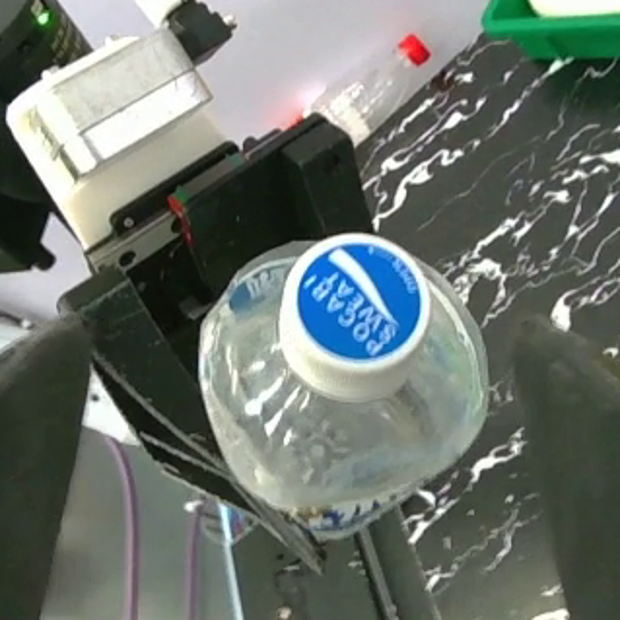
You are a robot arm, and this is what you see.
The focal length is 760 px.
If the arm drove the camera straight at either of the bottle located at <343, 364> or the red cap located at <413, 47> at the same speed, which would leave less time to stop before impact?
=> the bottle
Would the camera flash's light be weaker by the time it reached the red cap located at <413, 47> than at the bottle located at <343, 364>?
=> yes
